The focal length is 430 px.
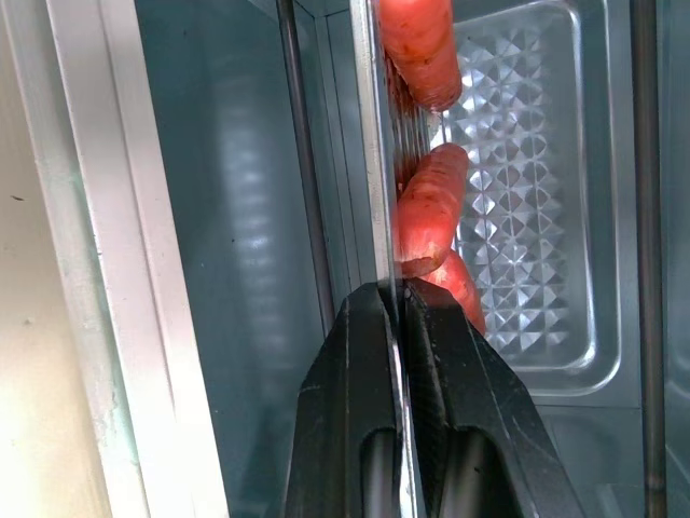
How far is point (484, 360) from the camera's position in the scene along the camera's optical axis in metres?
0.07

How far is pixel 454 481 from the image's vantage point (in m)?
0.06

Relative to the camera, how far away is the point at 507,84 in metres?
0.24

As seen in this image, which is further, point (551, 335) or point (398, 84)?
point (551, 335)

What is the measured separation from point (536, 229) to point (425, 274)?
6.89 inches

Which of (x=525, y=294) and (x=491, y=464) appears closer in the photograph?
(x=491, y=464)

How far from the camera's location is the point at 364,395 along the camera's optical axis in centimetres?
6.1

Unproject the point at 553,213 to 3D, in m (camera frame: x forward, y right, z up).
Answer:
(0.240, 0.121, 0.026)

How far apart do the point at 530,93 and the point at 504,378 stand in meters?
0.22

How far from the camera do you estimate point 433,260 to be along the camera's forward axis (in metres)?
0.10

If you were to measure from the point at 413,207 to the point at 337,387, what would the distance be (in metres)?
0.06

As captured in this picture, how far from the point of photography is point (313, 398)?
6.3 cm

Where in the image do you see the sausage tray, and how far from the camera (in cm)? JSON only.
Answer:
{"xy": [528, 206], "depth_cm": 24.5}

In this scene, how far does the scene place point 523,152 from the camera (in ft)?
0.79

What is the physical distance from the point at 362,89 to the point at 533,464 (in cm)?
6.8

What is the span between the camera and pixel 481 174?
251mm

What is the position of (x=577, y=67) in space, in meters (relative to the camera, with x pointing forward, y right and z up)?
(0.222, 0.125, 0.101)

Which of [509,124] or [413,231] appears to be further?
[509,124]
